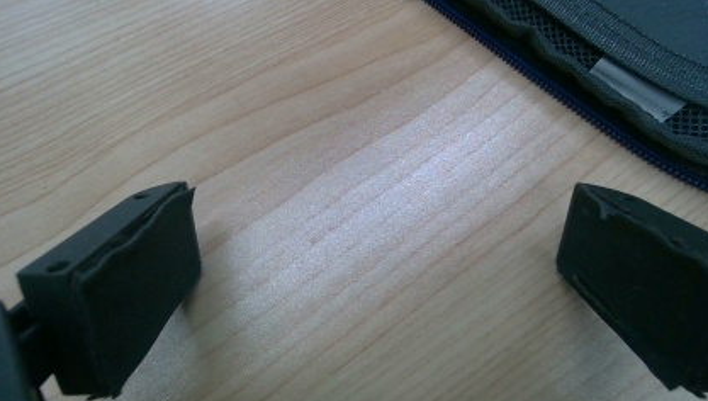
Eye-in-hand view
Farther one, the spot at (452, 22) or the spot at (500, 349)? the spot at (452, 22)
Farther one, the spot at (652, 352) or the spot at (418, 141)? the spot at (418, 141)
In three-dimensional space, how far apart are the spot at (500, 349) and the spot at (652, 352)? around 3.2 centimeters
